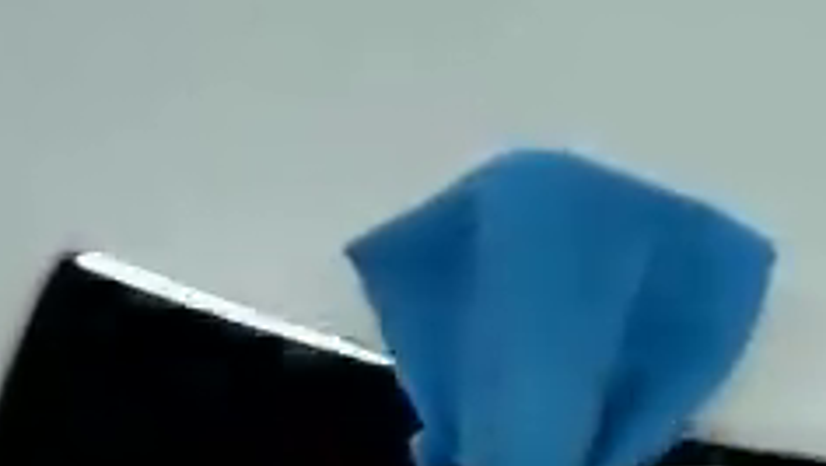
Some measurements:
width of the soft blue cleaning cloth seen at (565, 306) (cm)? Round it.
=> 6 cm
